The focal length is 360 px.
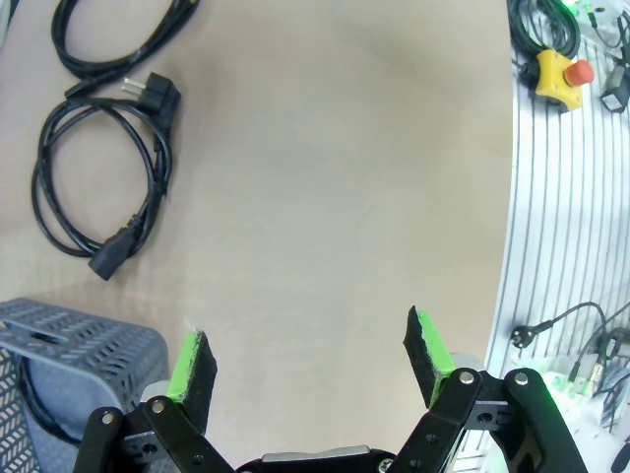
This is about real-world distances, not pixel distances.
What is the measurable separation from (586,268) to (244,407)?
57.2 centimetres

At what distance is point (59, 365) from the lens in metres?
0.181

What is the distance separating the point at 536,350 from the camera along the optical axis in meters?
0.483

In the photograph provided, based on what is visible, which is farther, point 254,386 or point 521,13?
point 521,13

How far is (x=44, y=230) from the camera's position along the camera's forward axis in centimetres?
28.1

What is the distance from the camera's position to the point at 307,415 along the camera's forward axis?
1.042ft

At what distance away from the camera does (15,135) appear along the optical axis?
10.77 inches

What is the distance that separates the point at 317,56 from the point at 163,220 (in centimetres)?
20.1

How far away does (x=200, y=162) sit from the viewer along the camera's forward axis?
294mm

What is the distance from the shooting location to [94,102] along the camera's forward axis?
0.830 ft

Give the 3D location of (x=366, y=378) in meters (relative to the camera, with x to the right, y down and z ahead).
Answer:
(0.047, 0.129, 0.319)

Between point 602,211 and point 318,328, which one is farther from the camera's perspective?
point 602,211

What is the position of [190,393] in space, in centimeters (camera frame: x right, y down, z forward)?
(-3.9, 4.7, 9.9)

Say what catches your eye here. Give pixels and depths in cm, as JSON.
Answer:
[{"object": "yellow emergency-stop button", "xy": [561, 72], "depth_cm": 40.5}]

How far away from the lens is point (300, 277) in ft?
1.008

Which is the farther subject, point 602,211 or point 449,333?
point 602,211

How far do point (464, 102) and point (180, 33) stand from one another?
0.280 metres

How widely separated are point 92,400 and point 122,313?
11.3 centimetres
